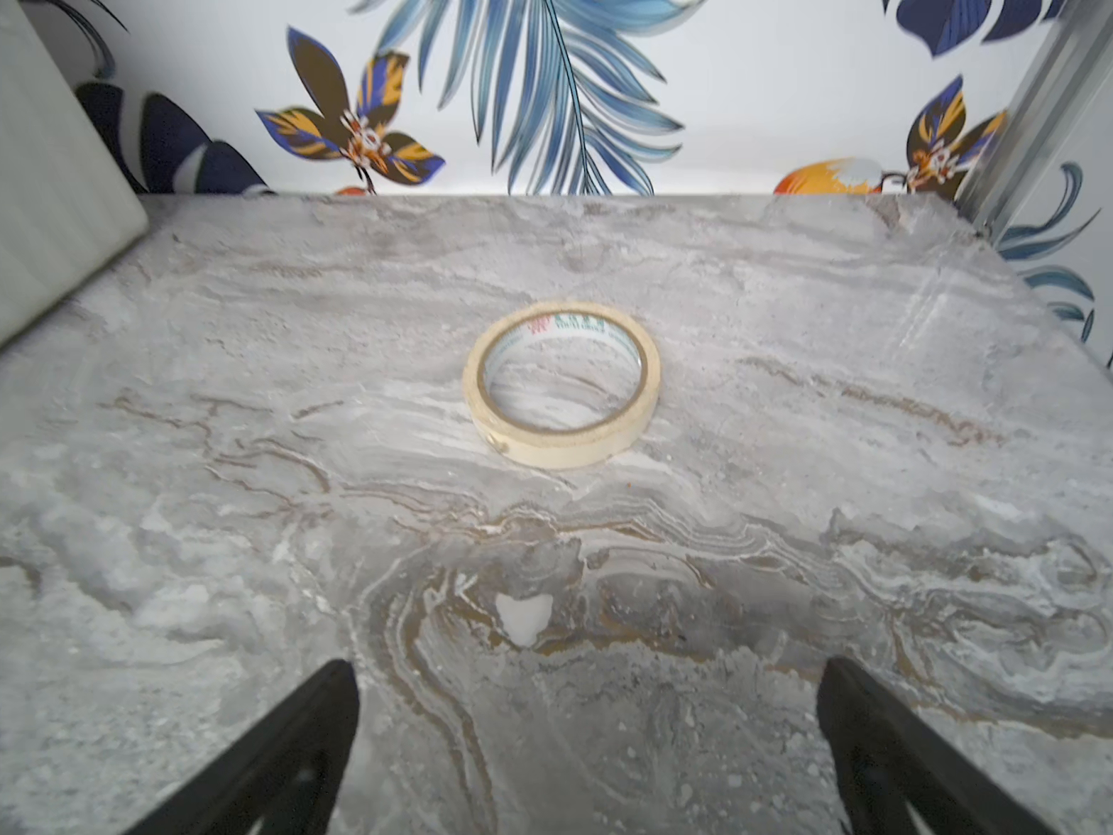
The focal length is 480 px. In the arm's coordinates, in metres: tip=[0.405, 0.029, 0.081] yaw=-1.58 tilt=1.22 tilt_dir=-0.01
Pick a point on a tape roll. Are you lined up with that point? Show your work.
Tape roll: at (541, 448)
Where the gripper would land, going straight down: (593, 764)
Gap right in the image ≈ -0.024 m
Gap up in the image ≈ 0.106 m
Image right, in the arm's axes = (cos(yaw), sin(yaw)) = (cos(-1.58), sin(-1.58)) = (-0.009, -1.000)
Image up, in the arm's axes = (-sin(yaw), cos(yaw)) = (1.000, -0.009)
Move = gap right × image right + gap up × image up = -0.024 × (-0.009, -1.000) + 0.106 × (1.000, -0.009) = (0.106, 0.023) m
Target = tip + move = (0.405, 0.029) + (0.106, 0.023) = (0.511, 0.052) m
Distance to move = √(0.106² + 0.023²) = 0.108 m
Lined up (within 0.02 m)? 0.108 ≥ 0.02, so no
